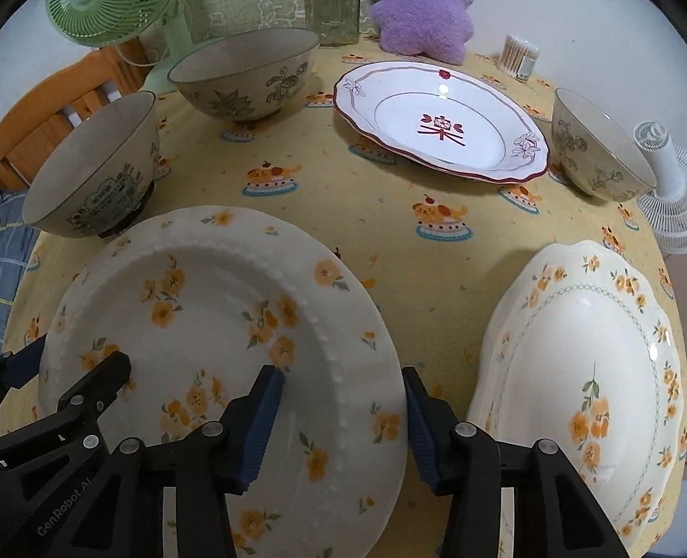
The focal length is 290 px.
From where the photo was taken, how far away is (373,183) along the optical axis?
185mm

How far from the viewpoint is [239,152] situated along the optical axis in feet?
0.659

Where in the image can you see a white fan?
[672,190]

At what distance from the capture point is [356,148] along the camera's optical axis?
7.90 inches

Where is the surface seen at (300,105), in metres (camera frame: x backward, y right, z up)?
(-0.231, -0.039, 0.161)

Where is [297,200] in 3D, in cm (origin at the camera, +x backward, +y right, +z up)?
(-17.7, -2.9, 5.0)

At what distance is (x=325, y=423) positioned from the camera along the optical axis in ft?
0.326

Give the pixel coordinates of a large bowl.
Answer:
(96, 166)

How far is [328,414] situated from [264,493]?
0.169 feet

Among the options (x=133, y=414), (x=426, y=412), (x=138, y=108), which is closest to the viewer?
(x=426, y=412)

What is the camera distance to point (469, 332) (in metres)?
0.142

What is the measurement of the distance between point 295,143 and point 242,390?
0.177 metres

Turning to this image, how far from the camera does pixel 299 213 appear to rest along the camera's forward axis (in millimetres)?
173

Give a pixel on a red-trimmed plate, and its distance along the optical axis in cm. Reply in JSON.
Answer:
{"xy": [442, 119], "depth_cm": 21.6}

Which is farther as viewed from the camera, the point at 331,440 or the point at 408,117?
the point at 408,117

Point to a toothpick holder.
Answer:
(520, 57)

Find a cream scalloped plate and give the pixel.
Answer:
(583, 378)

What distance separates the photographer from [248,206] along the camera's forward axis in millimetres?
176

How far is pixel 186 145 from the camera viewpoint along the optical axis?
210 mm

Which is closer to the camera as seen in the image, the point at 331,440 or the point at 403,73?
the point at 331,440

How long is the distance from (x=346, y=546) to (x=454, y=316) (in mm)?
121

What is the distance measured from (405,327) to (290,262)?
0.216 ft
